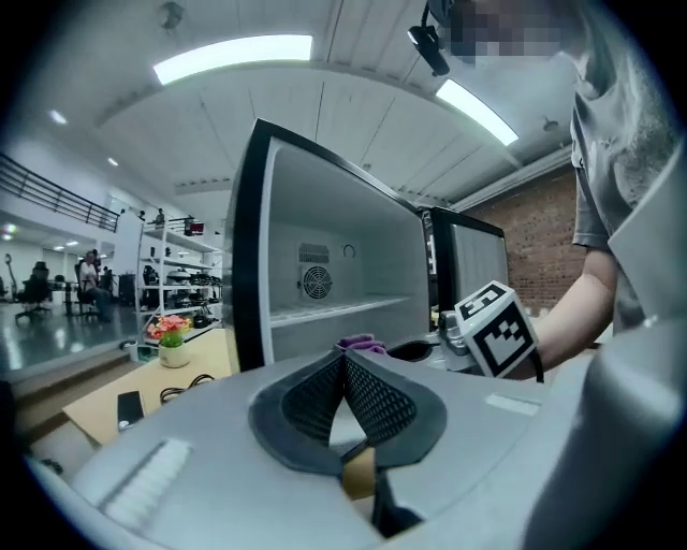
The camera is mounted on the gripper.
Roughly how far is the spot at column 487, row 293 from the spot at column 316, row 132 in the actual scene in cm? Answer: 234.0 cm
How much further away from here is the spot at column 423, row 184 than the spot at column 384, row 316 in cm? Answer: 227.8 cm
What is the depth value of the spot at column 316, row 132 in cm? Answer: 162.1 cm
